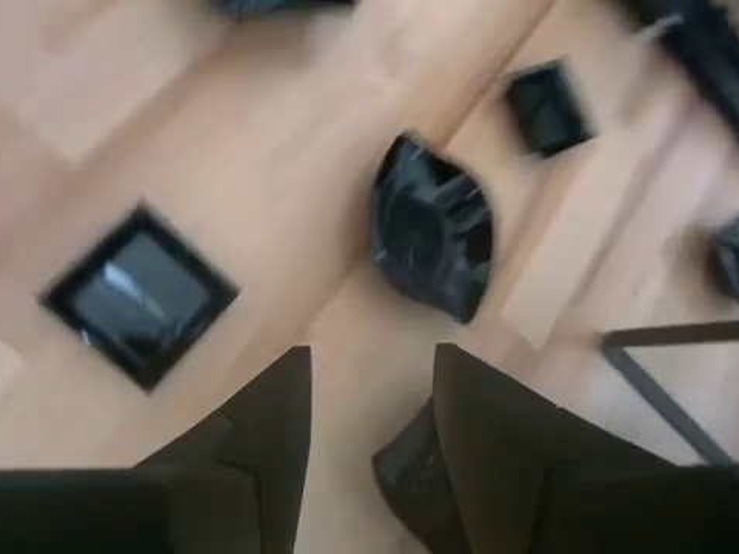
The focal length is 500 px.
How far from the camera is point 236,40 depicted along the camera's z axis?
0.897 feet

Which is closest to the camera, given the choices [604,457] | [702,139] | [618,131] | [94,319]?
[604,457]

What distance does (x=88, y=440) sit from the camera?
8.27 inches

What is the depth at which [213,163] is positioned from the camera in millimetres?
256

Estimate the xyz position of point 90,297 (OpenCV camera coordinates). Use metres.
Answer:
(-0.124, 0.009, 0.212)

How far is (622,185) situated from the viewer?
1.319ft

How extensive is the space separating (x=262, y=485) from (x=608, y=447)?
44 mm

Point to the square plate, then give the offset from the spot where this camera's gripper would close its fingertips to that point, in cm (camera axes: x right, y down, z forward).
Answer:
(139,296), offset (-10.8, -1.0, 11.3)

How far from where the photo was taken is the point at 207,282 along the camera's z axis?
0.239 meters

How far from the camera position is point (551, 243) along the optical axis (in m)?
0.358

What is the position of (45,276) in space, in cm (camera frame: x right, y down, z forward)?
(-14.6, 0.0, 21.3)

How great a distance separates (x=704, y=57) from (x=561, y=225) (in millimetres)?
235

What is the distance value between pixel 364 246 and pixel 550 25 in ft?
0.818

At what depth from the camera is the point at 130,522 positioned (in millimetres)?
34

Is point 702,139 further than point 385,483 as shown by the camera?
Yes

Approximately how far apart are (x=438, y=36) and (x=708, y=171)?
0.282 metres

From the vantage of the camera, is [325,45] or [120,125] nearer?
[120,125]

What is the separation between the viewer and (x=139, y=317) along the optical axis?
22.1 centimetres
